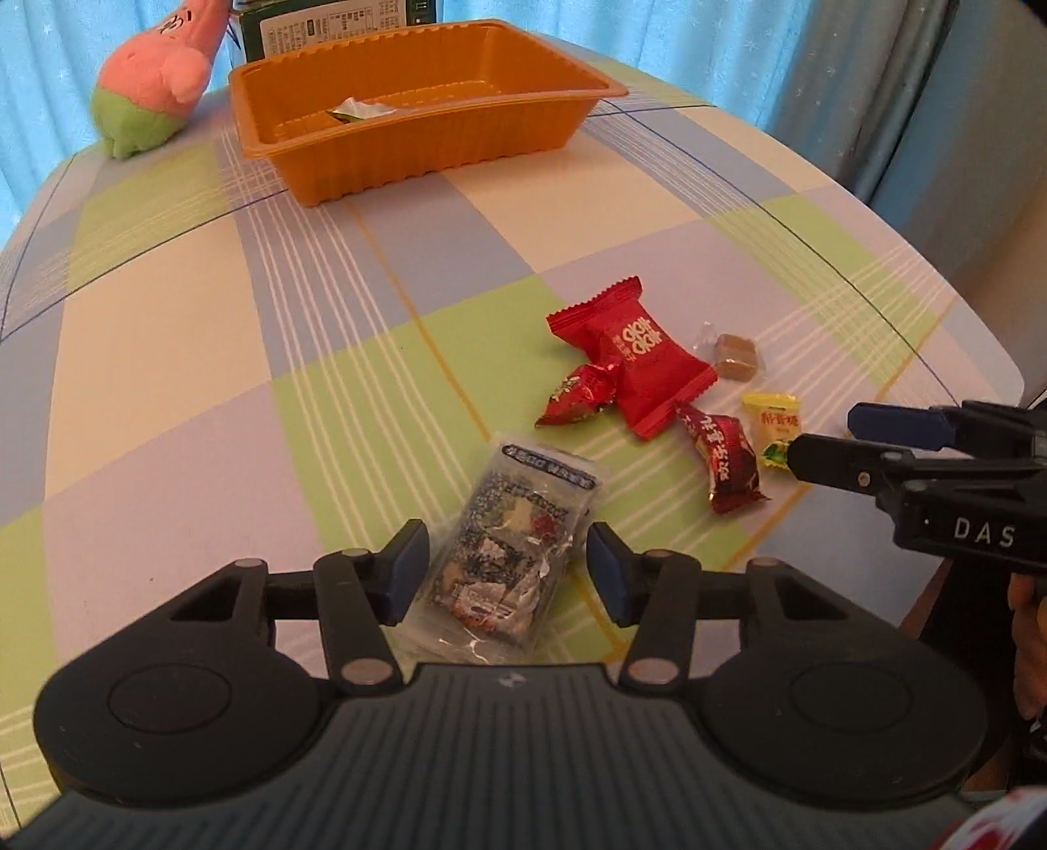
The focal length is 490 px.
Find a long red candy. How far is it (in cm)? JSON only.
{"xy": [608, 325], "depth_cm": 20.5}
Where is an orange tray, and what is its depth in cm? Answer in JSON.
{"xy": [452, 113], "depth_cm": 26.6}
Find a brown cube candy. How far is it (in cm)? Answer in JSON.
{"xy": [736, 358], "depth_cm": 22.1}
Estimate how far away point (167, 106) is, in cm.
33.1
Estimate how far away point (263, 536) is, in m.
0.170
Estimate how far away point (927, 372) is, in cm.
24.6
